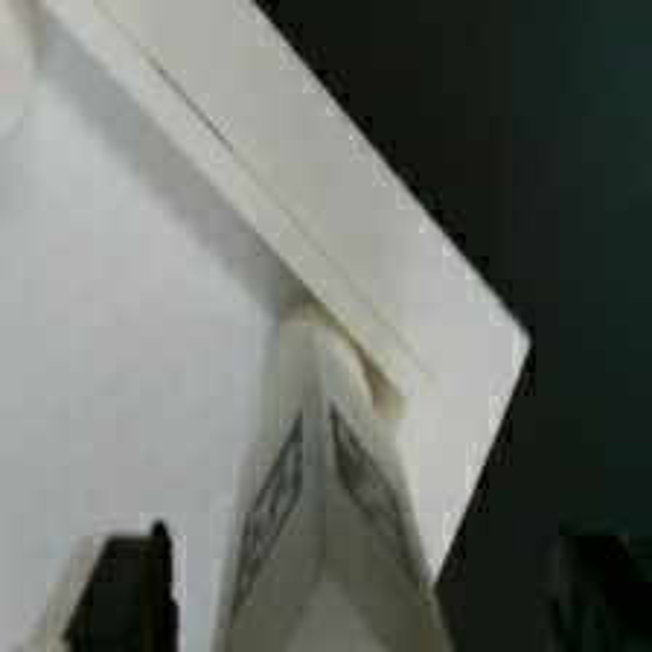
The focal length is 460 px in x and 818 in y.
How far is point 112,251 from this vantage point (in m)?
0.142

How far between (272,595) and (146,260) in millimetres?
93

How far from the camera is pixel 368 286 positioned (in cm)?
12.4

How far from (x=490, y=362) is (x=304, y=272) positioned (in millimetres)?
55

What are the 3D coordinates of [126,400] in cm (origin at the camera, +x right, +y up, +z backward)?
(-6.6, -1.4, -14.8)

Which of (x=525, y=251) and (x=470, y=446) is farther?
(x=525, y=251)

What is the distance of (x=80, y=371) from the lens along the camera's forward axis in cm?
14.6

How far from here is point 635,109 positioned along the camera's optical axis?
15.5cm

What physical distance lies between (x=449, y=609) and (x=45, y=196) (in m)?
0.158

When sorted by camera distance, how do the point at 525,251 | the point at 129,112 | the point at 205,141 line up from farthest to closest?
the point at 525,251
the point at 129,112
the point at 205,141

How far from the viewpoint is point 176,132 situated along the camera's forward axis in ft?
0.372

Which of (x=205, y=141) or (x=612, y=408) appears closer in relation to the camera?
(x=205, y=141)

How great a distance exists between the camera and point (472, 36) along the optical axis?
146mm

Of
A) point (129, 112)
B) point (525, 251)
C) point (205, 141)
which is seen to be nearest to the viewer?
point (205, 141)

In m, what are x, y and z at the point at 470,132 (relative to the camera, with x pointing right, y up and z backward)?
(0.045, 0.035, -0.150)

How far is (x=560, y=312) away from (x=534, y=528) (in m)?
0.047

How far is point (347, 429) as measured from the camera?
94 mm

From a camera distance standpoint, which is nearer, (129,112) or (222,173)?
(222,173)

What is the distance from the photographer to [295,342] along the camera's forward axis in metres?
0.130

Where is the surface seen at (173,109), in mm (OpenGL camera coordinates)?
(-38, 29, -113)

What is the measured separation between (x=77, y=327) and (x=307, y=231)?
0.255ft

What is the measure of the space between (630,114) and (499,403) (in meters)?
0.077

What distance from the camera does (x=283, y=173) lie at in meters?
0.118
